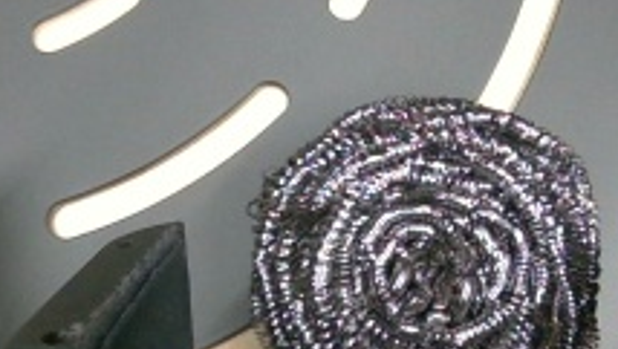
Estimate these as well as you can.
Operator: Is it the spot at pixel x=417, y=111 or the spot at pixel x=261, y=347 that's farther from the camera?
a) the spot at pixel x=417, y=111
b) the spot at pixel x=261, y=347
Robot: b
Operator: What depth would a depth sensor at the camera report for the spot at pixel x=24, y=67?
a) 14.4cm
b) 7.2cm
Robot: a
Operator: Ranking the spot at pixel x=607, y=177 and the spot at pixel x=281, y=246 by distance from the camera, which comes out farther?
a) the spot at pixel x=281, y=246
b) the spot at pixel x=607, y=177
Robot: b
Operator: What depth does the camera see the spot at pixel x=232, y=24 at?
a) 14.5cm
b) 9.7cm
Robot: a
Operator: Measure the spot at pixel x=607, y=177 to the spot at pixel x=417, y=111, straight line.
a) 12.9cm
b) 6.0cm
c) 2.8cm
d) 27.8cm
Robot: b
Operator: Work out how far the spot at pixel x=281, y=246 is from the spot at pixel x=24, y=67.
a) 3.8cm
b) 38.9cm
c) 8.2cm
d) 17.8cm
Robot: c
